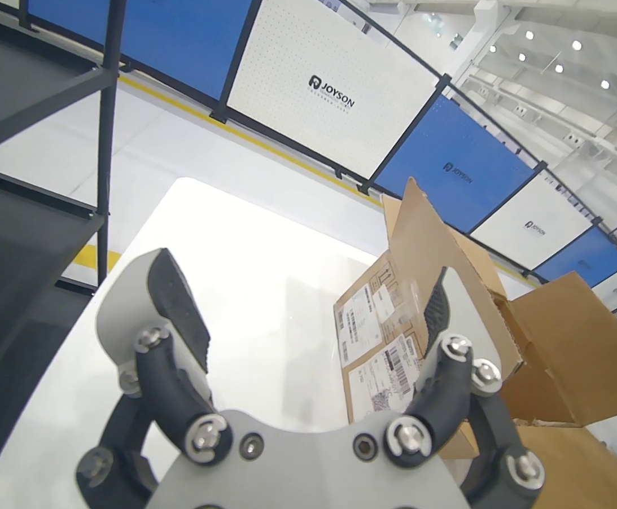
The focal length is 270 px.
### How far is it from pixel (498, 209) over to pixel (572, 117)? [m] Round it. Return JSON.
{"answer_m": 3.1}

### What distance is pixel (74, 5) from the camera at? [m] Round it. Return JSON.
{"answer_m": 1.7}

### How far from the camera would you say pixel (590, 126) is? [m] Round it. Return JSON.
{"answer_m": 4.0}

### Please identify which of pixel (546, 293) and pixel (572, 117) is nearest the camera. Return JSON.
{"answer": "pixel (546, 293)"}

